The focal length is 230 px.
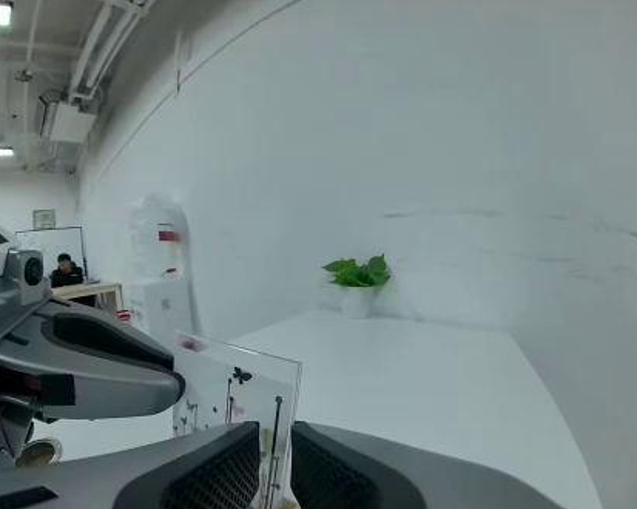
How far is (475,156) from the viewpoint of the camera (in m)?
0.58

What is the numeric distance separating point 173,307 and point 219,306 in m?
0.30

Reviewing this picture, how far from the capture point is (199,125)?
1135mm

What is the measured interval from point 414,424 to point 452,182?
0.60m

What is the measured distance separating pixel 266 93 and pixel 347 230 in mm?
695

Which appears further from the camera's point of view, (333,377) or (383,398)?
(333,377)

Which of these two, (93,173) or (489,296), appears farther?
(93,173)

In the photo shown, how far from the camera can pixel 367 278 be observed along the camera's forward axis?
0.66 m

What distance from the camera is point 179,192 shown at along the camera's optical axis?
4.041 feet

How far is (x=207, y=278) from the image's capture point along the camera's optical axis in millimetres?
1116

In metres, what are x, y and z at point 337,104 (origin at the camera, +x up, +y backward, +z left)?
(0.516, -0.769, -0.072)

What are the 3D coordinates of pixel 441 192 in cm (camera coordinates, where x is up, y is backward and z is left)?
(17.8, -62.7, -33.8)

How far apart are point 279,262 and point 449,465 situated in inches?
33.63

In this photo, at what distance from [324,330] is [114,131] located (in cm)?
301.6

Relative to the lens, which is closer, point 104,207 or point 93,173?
point 104,207

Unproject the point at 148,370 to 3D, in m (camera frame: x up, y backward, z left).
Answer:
(-0.065, -0.104, 0.099)

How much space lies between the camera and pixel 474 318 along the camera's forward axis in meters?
0.58

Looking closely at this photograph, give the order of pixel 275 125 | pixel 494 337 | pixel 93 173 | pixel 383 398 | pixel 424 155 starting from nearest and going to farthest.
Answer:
pixel 383 398, pixel 494 337, pixel 424 155, pixel 275 125, pixel 93 173

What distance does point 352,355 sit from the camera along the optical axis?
43.7 cm

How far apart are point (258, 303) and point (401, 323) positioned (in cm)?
58.4

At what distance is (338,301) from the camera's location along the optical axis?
0.77 metres

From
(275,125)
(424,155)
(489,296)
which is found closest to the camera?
(489,296)

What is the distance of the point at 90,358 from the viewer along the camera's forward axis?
0.08 metres
